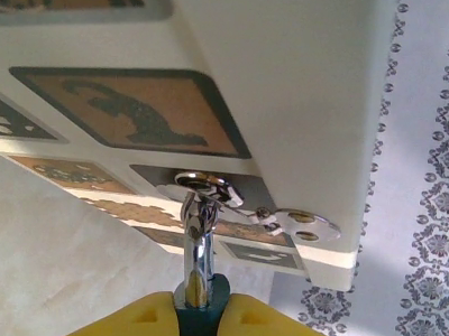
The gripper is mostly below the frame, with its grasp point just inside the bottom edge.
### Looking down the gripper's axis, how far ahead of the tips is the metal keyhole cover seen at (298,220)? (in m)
0.009m

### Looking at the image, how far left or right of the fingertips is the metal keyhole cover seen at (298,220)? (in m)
Right: 0.021m

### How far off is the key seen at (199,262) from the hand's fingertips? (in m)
0.016m

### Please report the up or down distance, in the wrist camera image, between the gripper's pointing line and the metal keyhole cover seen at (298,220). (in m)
Up: 0.019m

